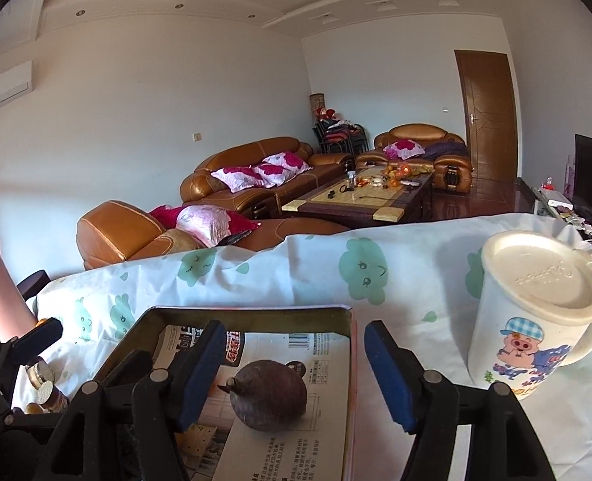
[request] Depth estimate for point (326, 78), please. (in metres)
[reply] Its depth is about 3.884 m.
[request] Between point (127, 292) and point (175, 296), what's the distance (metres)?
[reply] Looks like 0.082 m.
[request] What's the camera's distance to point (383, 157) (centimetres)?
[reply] Point (383, 157) sits about 312.6 cm away.
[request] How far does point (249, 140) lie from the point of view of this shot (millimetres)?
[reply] About 3221 mm from the camera.
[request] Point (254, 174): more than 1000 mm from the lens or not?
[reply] Yes
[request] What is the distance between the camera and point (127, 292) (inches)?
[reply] About 10.3 in.
